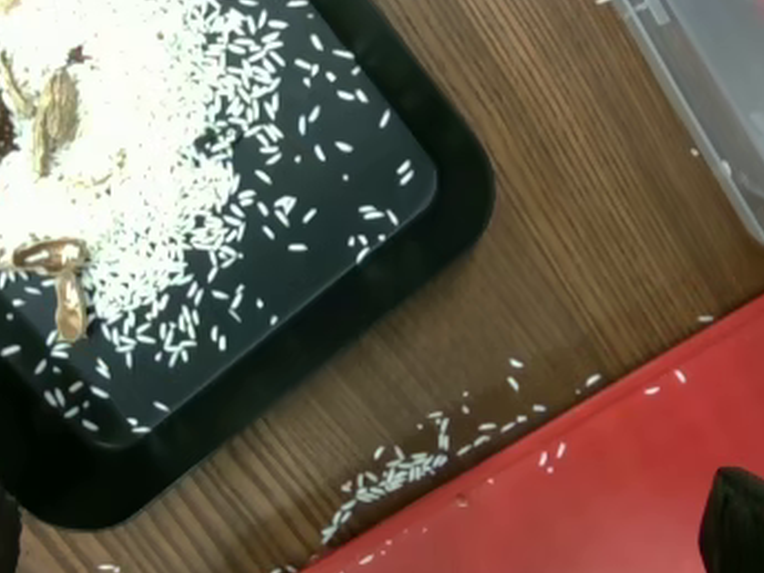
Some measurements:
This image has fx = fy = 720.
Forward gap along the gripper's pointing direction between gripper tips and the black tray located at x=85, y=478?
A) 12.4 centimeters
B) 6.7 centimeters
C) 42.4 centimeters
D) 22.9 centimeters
A) 12.4 centimeters

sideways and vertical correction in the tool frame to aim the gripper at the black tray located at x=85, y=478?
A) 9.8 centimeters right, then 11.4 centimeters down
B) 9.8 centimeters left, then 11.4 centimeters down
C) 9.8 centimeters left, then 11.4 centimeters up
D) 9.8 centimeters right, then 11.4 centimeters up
B) 9.8 centimeters left, then 11.4 centimeters down

